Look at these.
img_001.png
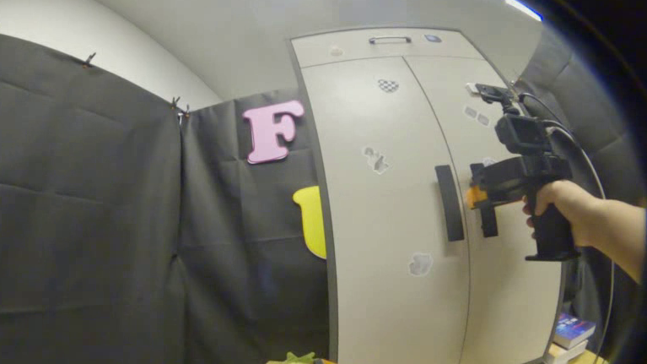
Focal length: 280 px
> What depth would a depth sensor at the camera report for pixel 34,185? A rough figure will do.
about 0.43 m
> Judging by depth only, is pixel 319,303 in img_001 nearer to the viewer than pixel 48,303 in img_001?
no
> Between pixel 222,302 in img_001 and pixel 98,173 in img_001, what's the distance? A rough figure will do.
about 0.79 m
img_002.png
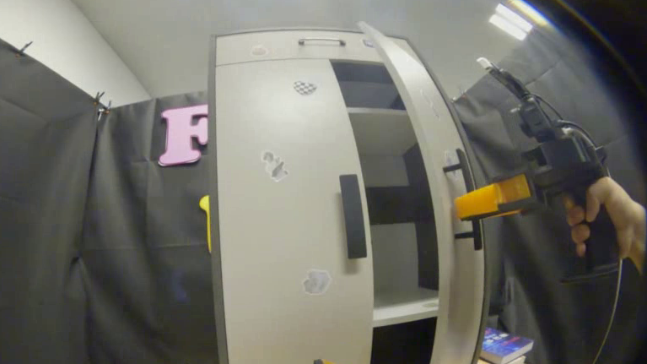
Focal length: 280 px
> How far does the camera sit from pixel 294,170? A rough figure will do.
about 0.49 m
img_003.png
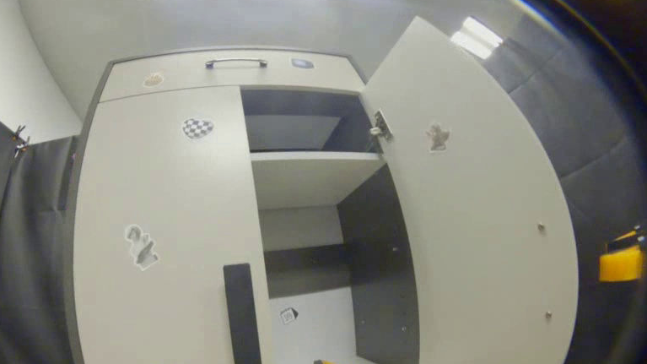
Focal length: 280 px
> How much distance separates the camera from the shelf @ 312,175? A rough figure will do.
about 0.51 m
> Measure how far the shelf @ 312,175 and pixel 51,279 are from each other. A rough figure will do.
about 0.94 m
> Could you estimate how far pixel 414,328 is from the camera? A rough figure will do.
about 0.40 m
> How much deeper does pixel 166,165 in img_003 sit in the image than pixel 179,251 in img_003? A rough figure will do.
about 0.05 m
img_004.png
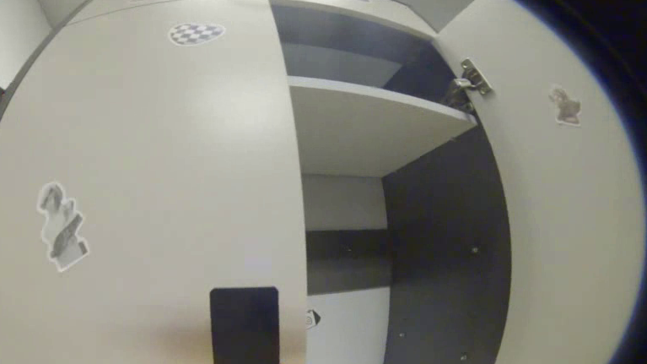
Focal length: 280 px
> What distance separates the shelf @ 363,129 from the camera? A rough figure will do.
about 0.34 m
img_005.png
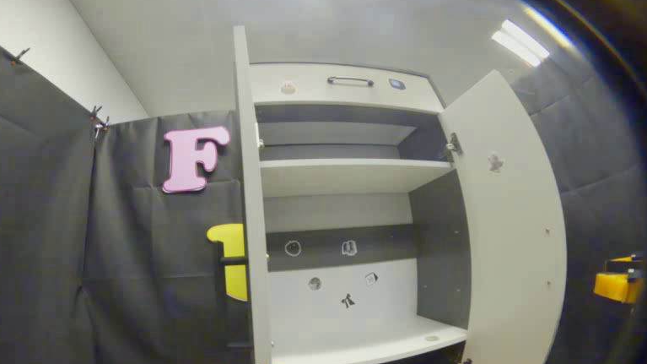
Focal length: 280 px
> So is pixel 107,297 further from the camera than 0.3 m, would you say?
yes
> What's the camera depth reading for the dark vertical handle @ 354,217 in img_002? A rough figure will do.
about 0.44 m
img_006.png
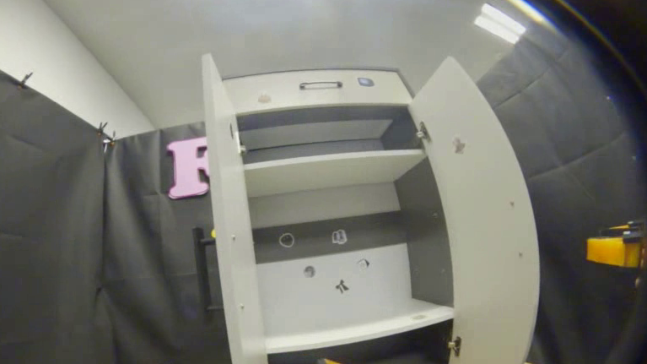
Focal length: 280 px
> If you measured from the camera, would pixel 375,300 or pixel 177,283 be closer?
pixel 375,300
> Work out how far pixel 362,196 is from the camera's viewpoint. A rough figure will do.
about 0.57 m
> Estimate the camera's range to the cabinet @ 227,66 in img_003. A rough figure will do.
about 0.49 m
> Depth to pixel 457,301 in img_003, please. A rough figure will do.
about 0.32 m
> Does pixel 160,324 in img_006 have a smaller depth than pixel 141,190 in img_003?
no
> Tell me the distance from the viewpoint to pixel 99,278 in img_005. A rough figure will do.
about 0.38 m
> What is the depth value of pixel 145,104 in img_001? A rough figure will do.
about 1.05 m
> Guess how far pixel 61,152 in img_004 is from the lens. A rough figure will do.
about 0.12 m
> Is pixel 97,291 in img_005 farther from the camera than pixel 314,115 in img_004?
yes
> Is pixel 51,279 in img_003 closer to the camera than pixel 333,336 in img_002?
no
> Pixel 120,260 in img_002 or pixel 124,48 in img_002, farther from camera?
pixel 124,48 in img_002
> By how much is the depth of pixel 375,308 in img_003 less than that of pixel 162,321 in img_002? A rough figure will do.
0.23 m
